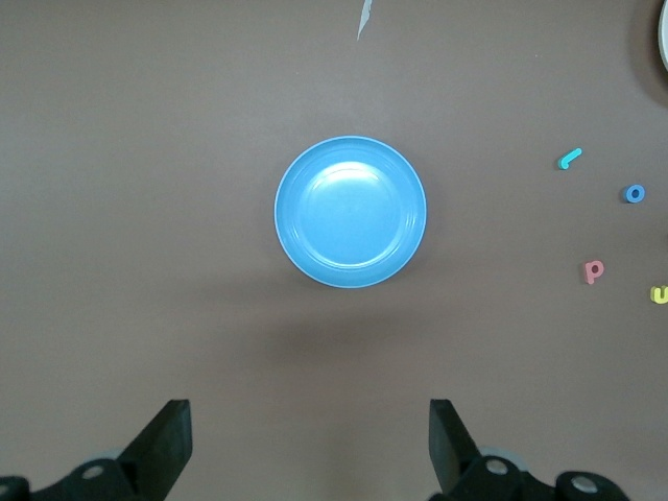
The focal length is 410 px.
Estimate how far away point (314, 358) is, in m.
0.578
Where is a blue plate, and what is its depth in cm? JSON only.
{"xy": [351, 203], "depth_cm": 53.9}
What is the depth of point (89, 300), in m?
0.559
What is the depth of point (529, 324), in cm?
57.8
